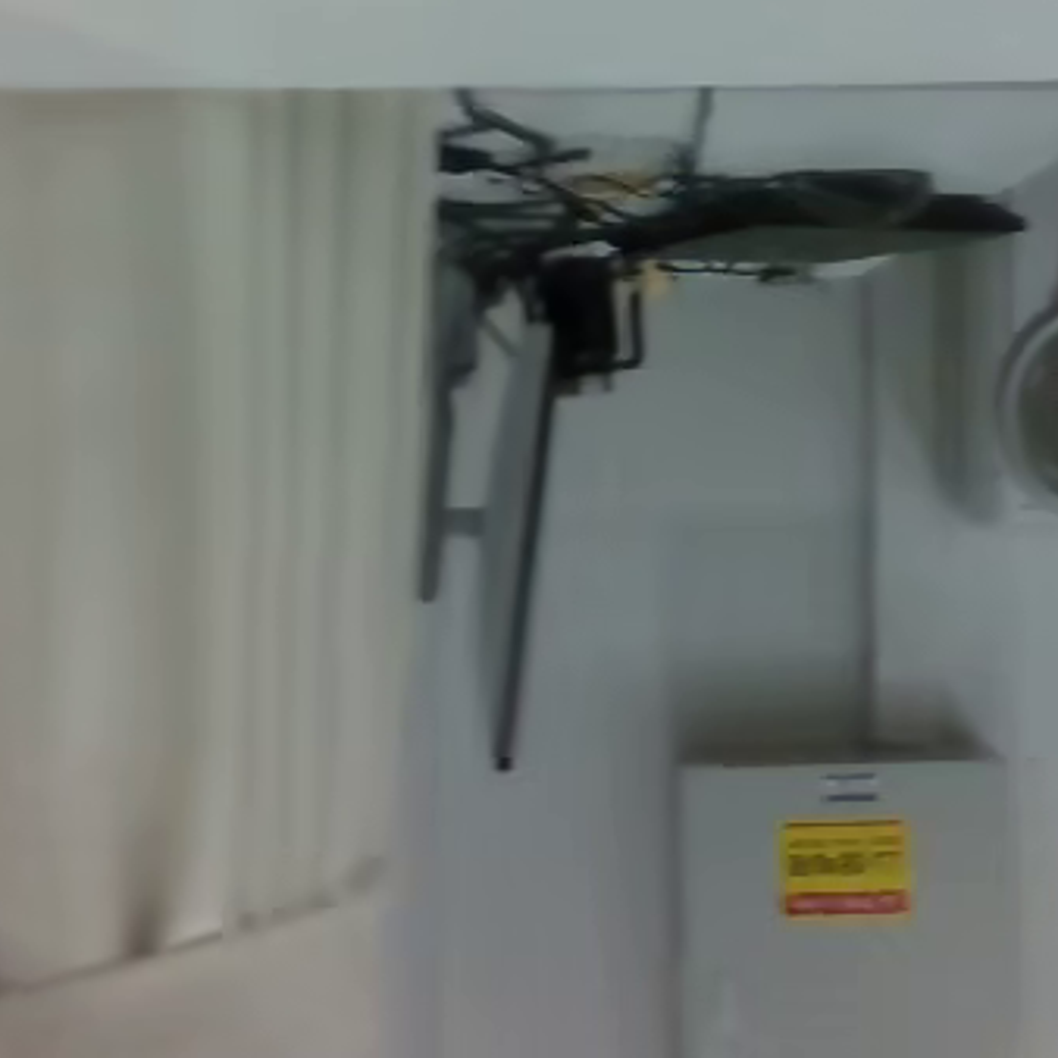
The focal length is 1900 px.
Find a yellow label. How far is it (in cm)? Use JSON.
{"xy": [843, 868], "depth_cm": 227.6}
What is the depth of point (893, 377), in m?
2.29
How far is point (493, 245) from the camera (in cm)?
160.8
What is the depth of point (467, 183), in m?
1.30
